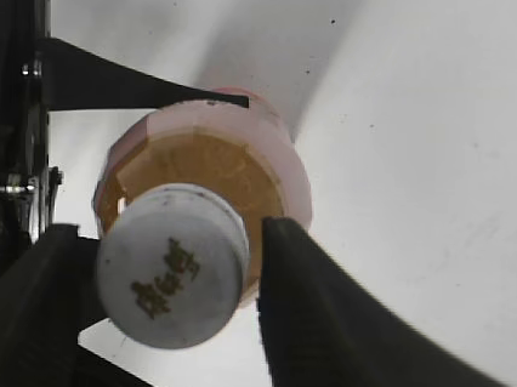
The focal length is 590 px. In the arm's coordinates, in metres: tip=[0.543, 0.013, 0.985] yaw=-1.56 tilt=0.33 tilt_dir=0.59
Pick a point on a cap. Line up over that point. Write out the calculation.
Cap: pixel (171, 266)
Spot straight below the gripper: (170, 265)
Gap right in the image: about 0.001 m
Gap up in the image: about 0.001 m
Image right, in the arm's axes = (cos(yaw), sin(yaw)) = (cos(-1.56), sin(-1.56)) = (0.011, -1.000)
Image up, in the arm's axes = (-sin(yaw), cos(yaw)) = (1.000, 0.011)
Move = gap right * image right + gap up * image up = 0.001 * (0.011, -1.000) + 0.001 * (1.000, 0.011) = (0.001, -0.001) m
Target = tip + move = (0.543, 0.013) + (0.001, -0.001) = (0.544, 0.012) m
Distance to move = sqrt(0.001^2 + (-0.001)^2) = 0.001 m
Lined up before moving (within 0.02 m)? 0.001 < 0.02, so yes
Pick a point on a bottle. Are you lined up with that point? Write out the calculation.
Bottle: pixel (164, 226)
Spot straight below the gripper: (170, 265)
Gap right in the image: about -0.001 m
Gap up in the image: about 0.010 m
Image right, in the arm's axes = (cos(yaw), sin(yaw)) = (cos(-1.56), sin(-1.56)) = (0.011, -1.000)
Image up, in the arm's axes = (-sin(yaw), cos(yaw)) = (1.000, 0.011)
Move = gap right * image right + gap up * image up = -0.001 * (0.011, -1.000) + 0.010 * (1.000, 0.011) = (0.010, 0.001) m
Target = tip + move = (0.543, 0.013) + (0.010, 0.001) = (0.553, 0.014) m
Distance to move = sqrt(0.010^2 + 0.001^2) = 0.010 m
Lined up (within 0.02 m)? 0.010 < 0.02, so yes
